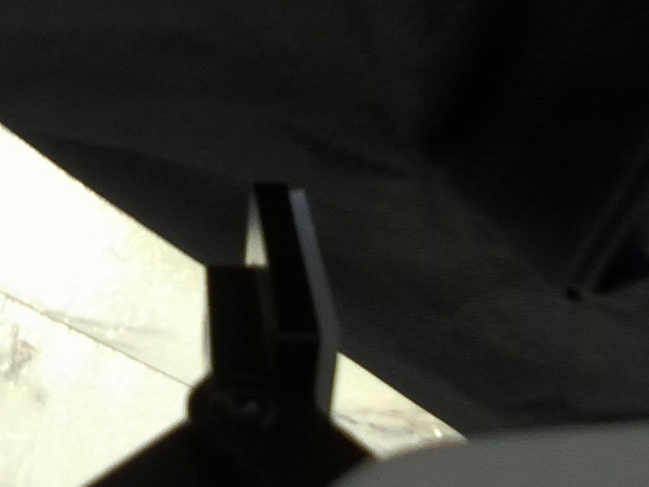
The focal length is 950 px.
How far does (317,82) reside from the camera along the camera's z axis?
0.209 m

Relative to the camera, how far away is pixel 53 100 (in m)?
0.220

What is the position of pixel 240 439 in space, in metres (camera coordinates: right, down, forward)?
(-0.009, 0.020, 0.097)

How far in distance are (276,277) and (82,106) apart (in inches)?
4.70

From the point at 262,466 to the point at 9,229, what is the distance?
0.576 ft

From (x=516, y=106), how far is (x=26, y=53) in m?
0.111

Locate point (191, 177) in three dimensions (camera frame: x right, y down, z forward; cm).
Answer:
(-3.2, -1.6, 22.5)

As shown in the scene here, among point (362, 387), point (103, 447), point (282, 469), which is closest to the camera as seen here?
point (282, 469)

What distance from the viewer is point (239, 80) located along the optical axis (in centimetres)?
21.1

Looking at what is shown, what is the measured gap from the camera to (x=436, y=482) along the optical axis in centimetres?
7.6

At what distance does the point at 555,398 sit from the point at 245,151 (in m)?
0.094

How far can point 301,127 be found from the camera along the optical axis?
0.213 metres

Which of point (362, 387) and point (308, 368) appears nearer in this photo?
point (308, 368)

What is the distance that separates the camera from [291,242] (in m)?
0.125

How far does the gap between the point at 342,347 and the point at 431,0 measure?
0.087 metres

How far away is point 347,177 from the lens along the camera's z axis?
0.219 metres

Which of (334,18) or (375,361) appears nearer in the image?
(334,18)

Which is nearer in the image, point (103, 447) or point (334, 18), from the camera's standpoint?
point (334, 18)

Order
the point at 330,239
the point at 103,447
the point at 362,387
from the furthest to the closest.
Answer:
1. the point at 103,447
2. the point at 362,387
3. the point at 330,239

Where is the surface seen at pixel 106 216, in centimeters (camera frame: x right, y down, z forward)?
(-5.7, -0.7, 24.3)

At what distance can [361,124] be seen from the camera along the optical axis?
211 millimetres

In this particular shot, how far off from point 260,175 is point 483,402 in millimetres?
77

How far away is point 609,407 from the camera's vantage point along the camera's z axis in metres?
0.234
